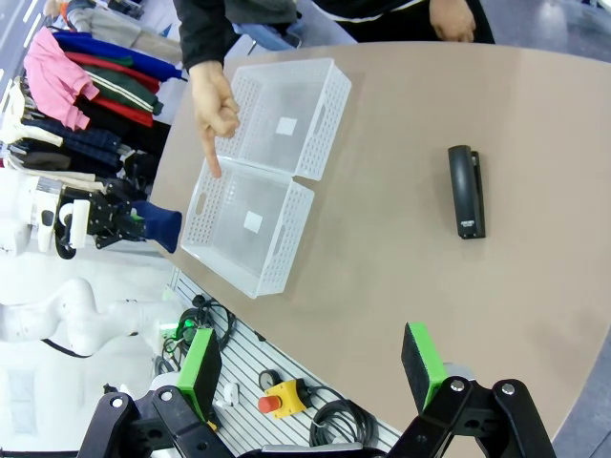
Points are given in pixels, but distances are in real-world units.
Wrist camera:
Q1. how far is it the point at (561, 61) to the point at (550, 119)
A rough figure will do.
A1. 10 cm.

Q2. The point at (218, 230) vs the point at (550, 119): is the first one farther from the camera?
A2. Yes.

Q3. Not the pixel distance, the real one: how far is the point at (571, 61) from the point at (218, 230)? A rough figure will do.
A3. 76 cm.

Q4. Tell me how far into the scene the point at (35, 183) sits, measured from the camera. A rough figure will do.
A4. 47 cm.

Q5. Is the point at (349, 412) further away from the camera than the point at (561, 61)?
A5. Yes.

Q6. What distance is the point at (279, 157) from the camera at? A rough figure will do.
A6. 68 cm.

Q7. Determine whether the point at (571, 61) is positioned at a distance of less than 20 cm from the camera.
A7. No.

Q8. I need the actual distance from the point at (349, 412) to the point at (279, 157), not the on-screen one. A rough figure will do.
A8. 54 cm.

